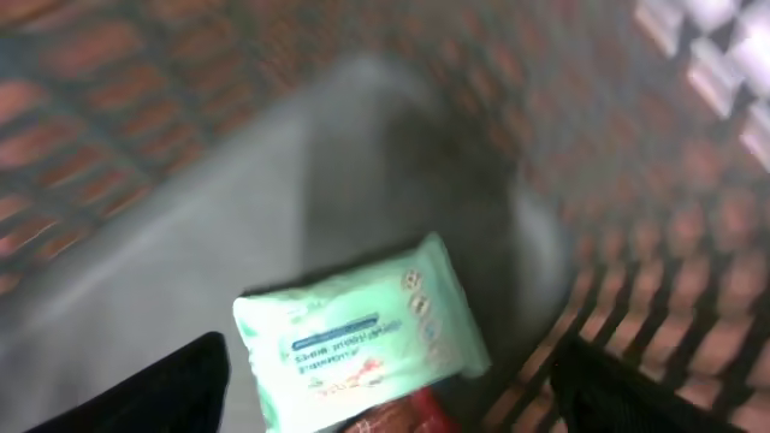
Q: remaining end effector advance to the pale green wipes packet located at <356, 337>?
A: 9.4cm
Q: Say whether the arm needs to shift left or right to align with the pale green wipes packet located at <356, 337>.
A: left
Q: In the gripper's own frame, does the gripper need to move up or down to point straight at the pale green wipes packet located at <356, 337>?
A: down
